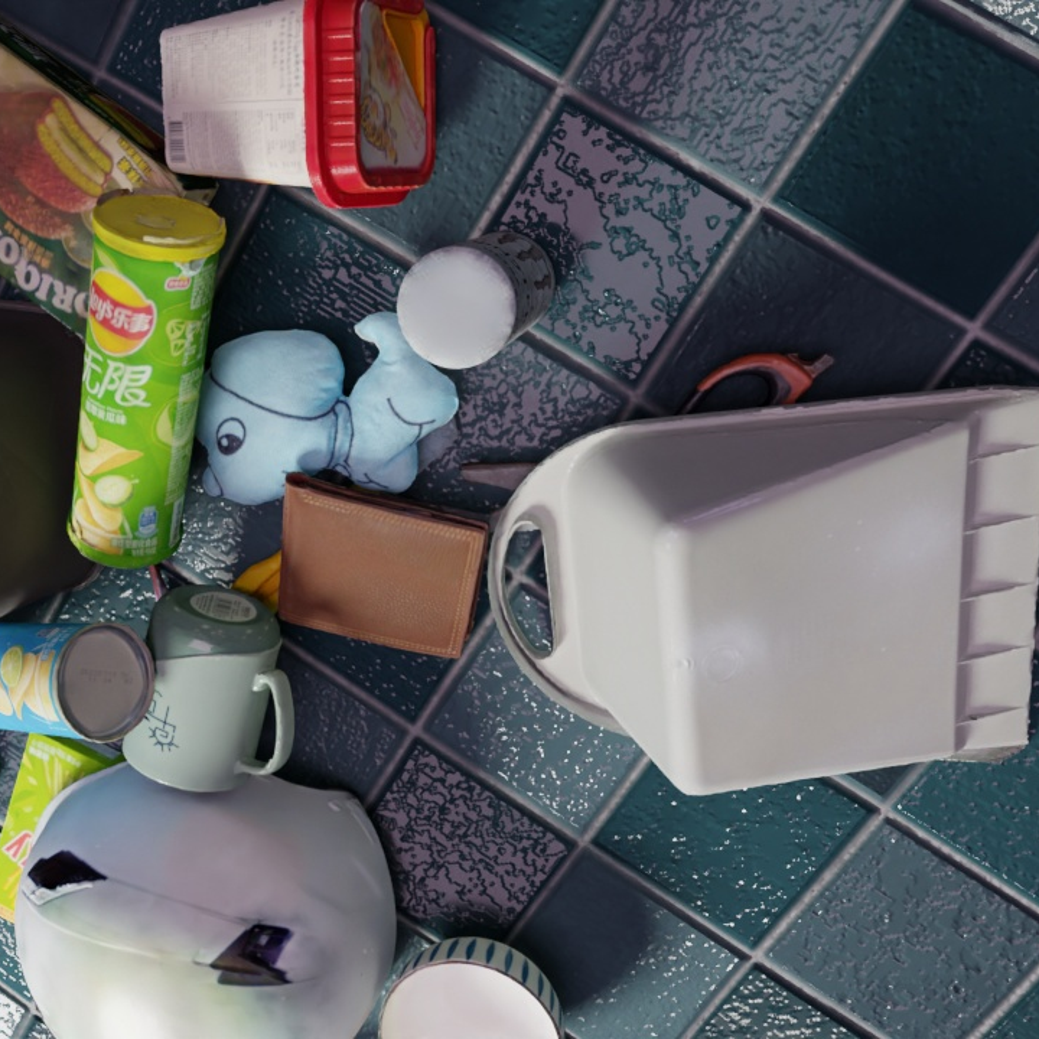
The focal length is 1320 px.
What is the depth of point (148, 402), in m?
0.725
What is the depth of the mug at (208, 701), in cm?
80.9
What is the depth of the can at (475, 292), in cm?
68.8
